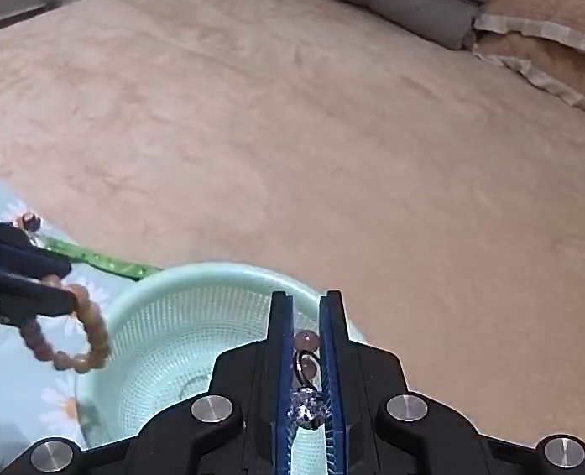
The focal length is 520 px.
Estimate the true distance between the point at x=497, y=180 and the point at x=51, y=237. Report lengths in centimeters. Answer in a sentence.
The vector from the point at x=497, y=180 to the point at x=51, y=237 has a length of 63 centimeters.
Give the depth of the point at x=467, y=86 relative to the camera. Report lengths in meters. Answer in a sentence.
The camera is separated from the point at x=467, y=86 by 1.02 meters.
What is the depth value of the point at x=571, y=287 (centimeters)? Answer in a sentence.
Seen from the camera, the point at x=571, y=287 lies at a depth of 60 centimeters.
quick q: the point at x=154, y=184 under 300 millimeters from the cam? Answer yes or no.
No
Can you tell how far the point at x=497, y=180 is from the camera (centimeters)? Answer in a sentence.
The point at x=497, y=180 has a depth from the camera of 76 centimeters.
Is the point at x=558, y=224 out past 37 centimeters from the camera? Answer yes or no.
Yes
